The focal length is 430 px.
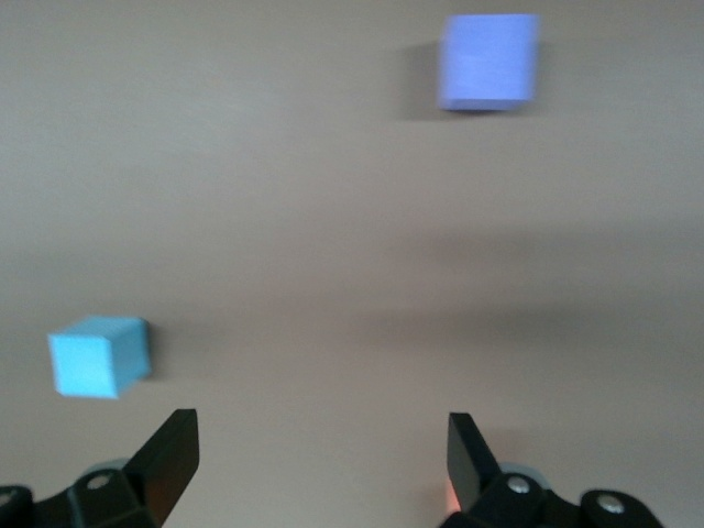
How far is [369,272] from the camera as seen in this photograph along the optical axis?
427 mm

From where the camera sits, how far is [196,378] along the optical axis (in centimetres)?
47.0

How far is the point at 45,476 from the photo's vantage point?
51.7 cm

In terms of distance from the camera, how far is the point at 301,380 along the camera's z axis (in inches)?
18.09

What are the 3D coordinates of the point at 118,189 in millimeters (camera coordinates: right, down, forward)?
(-241, -77, 430)

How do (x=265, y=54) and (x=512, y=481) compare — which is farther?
(x=265, y=54)

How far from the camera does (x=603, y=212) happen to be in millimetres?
396

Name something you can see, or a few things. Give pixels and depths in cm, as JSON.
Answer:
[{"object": "blue block", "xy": [97, 354], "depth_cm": 40.9}, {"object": "purple block", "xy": [488, 62], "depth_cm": 32.3}]

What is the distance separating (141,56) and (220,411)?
0.374 metres

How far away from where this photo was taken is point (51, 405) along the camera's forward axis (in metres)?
0.494

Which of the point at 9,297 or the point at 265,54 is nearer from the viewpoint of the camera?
the point at 265,54

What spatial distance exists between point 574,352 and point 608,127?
21.8 cm

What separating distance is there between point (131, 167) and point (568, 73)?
1.384 ft

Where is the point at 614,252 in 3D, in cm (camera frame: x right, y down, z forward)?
(24.7, -1.3, 40.3)

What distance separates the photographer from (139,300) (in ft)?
1.493

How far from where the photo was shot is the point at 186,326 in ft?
1.499

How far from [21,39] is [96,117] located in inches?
3.78

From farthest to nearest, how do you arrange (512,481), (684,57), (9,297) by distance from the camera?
(9,297) → (684,57) → (512,481)
